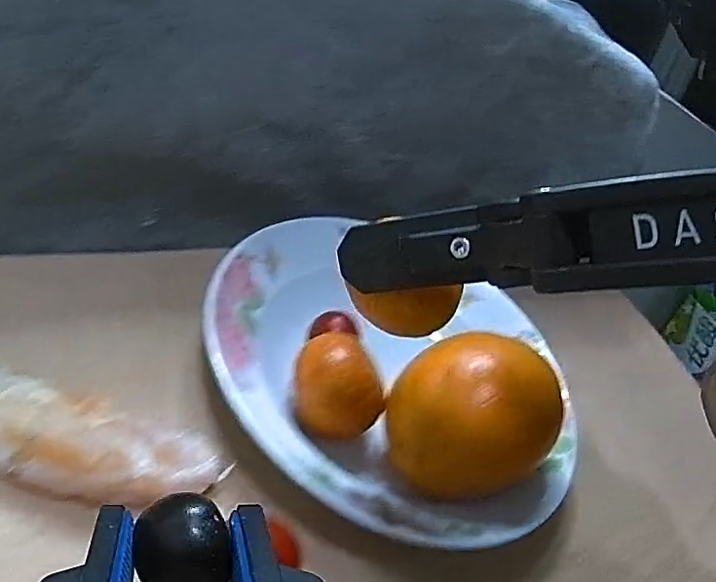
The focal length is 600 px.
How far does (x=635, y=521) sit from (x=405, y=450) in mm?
160

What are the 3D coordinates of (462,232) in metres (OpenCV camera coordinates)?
(0.024, -0.013, 0.134)

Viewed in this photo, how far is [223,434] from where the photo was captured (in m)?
0.218

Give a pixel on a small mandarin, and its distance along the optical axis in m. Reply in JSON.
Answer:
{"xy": [337, 385], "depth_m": 0.217}

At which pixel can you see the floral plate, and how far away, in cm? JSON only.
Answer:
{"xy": [243, 327], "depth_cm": 23.8}

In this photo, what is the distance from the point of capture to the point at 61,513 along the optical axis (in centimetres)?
16.3

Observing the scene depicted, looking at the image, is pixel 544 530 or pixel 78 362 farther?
pixel 544 530

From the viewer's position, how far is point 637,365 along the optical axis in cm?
40.9

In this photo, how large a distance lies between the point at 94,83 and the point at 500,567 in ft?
0.833

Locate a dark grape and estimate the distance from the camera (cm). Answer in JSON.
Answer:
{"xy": [184, 551], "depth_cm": 10.0}

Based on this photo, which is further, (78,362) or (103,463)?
(78,362)

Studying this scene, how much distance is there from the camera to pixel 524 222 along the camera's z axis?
103 millimetres

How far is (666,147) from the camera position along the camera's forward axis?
49.3cm

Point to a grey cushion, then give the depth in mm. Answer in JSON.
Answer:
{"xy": [48, 63], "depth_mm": 199}

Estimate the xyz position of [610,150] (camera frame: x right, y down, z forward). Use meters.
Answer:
(0.194, -0.106, 0.415)

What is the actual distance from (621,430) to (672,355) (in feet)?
0.467

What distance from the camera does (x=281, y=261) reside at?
27.8 cm

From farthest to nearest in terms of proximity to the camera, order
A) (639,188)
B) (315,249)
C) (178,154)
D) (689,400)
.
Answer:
1. (689,400)
2. (315,249)
3. (178,154)
4. (639,188)

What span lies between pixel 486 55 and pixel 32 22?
0.753 feet

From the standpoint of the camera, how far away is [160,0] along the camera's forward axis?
0.208m

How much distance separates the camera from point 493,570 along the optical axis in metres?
0.218
